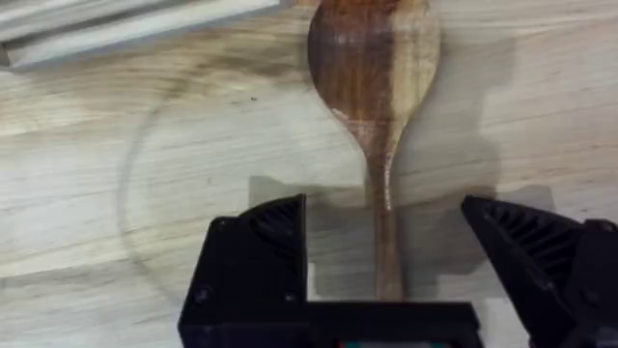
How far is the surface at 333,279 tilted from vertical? ~90°.
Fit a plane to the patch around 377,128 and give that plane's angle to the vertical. ~85°.
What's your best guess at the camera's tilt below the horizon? ~81°.
